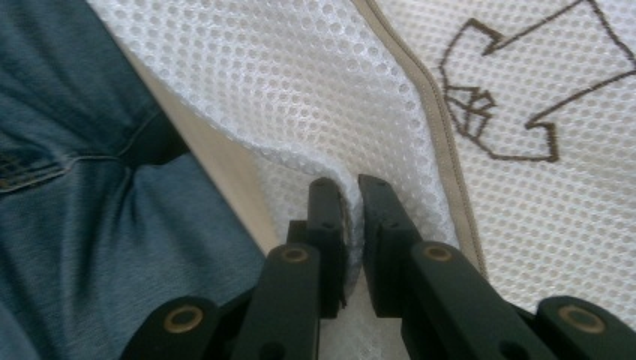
**I need to know which of the spot at (x=42, y=233) and the brown stitched drawing at (x=518, y=96) is farther from the camera. Answer in JSON.**
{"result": "spot at (x=42, y=233)"}

**I need to know which of the spot at (x=405, y=290) and the spot at (x=281, y=140) is farther from the camera. Answer in JSON.**
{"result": "spot at (x=281, y=140)"}

**I need to know which of the spot at (x=471, y=206) and the spot at (x=57, y=338) is farther from the camera. Answer in JSON.**
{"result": "spot at (x=57, y=338)"}

**I need to know which of the spot at (x=233, y=159) and the spot at (x=333, y=206) is farther from the camera. Answer in JSON.**
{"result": "spot at (x=233, y=159)"}

